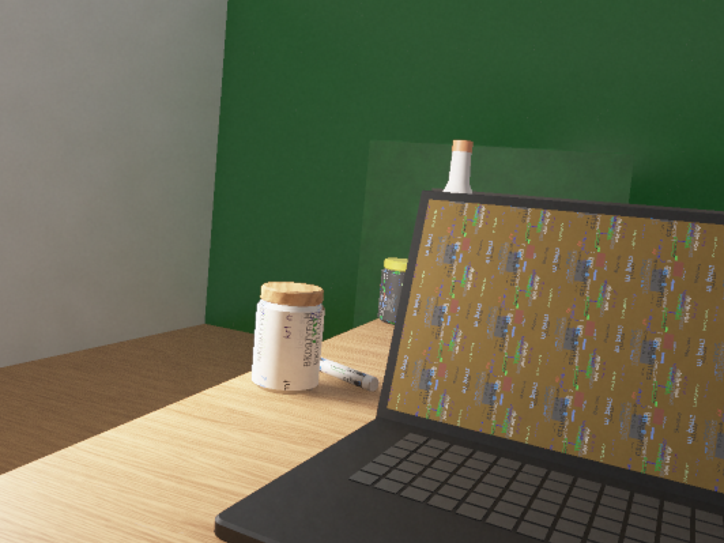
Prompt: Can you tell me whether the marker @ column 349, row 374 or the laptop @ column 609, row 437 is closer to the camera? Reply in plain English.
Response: Should be the laptop.

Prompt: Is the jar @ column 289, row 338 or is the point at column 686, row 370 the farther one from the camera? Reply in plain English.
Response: Farther: the jar @ column 289, row 338

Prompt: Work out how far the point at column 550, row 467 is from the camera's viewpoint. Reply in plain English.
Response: 51.3 cm from the camera.

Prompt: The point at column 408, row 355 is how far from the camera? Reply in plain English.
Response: I'd estimate 58.8 cm.

